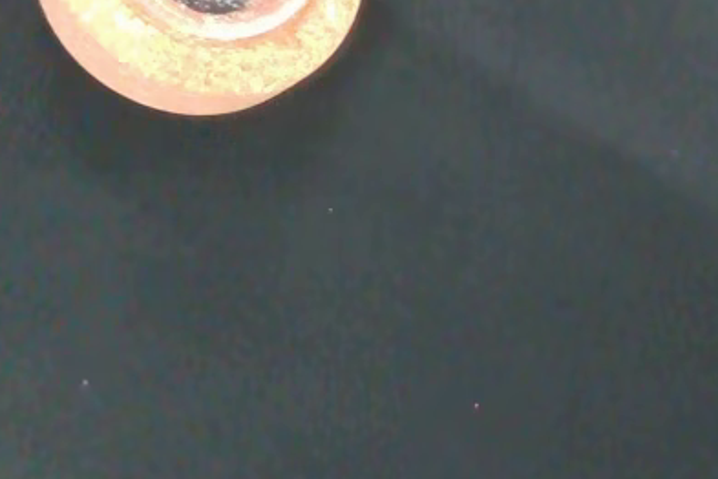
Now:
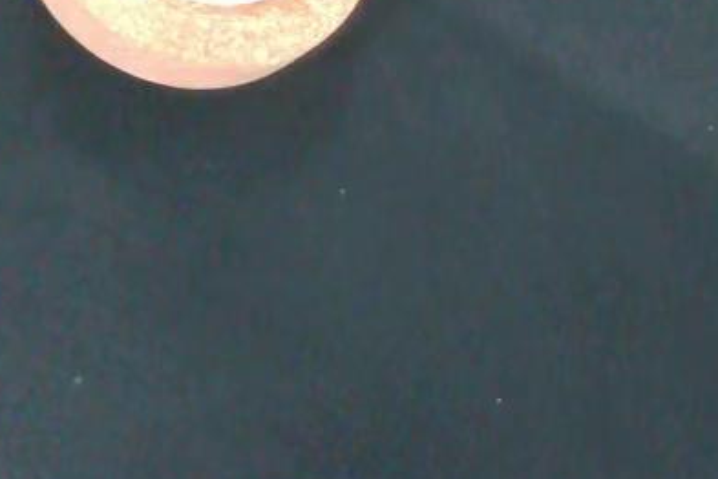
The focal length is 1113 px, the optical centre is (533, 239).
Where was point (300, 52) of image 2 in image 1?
[292, 81]
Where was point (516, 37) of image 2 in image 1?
[492, 68]
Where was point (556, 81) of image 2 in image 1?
[529, 109]
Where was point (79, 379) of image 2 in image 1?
[86, 382]
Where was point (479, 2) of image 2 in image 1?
[458, 36]
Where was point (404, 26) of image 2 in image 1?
[388, 58]
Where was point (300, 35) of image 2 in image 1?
[292, 66]
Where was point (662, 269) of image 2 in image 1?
[629, 284]
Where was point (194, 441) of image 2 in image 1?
[192, 440]
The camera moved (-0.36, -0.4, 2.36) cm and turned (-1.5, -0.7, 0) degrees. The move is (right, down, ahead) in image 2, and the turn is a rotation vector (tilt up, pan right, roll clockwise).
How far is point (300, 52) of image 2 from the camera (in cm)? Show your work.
Same point in image 1: (292, 81)
Lens distortion: small
Corrected for the turn = (292, 81) rotated by (1.5, 0.7, 0) degrees = (305, 52)
Shift in x = 305 - 300 = 5 px, too small to triangulate
Estimated depth ≈ 25.8 cm
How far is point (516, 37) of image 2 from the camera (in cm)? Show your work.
Same point in image 1: (492, 68)
Lens distortion: small
Corrected for the turn = (492, 68) rotated by (1.5, 0.7, 0) degrees = (505, 38)
Shift in x = 505 - 516 = -11 px
Pixels from centre = 505 - 533 = -28 px
Depth = (focal length · move right - pixels from centre · move ahead) / shift = (1113 · (-0.36) - (-28) · 2.36) / (-11) = (-400.68 - (-66.08)) / (-11) = -334.6 / (-11) = 30.4 cm
